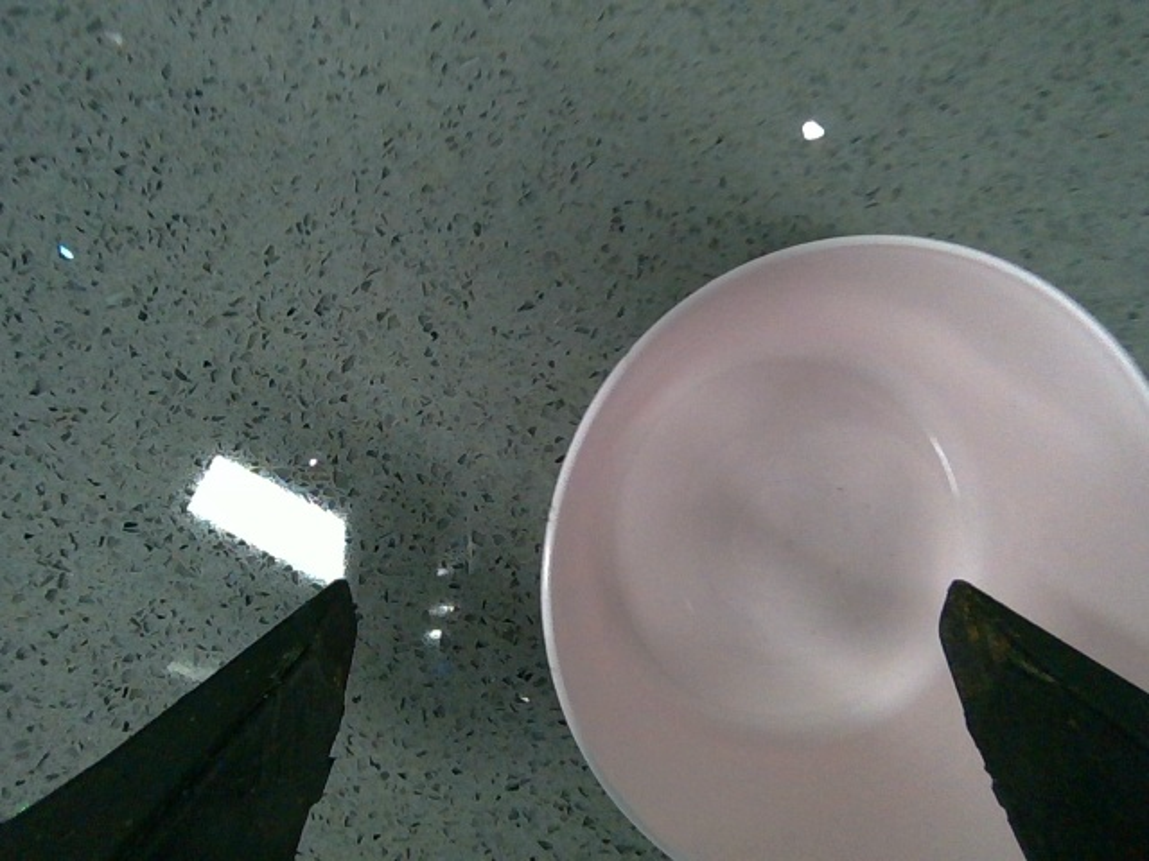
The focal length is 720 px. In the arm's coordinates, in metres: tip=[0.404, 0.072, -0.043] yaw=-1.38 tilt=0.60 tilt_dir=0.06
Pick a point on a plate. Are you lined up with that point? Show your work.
Plate: at (871, 420)
Where the gripper would land if it went straight down: (588, 561)
Offset right in the picture ≈ 0.066 m
Offset up in the picture ≈ 0.032 m
Picture right, in the arm's axes = (cos(yaw), sin(yaw)) = (cos(-1.38), sin(-1.38)) = (0.190, -0.982)
Picture up, in the arm's axes = (-sin(yaw), cos(yaw)) = (0.982, 0.190)
Move = offset right × picture right + offset up × picture up = 0.066 × (0.190, -0.982) + 0.032 × (0.982, 0.190) = (0.044, -0.059) m
Target = tip + move = (0.404, 0.072) + (0.044, -0.059) = (0.448, 0.013) m
Length of the move = √(0.044² + (-0.059)²) = 0.074 m
Lined up (within 0.02 m)? 0.074 ≥ 0.02, so no
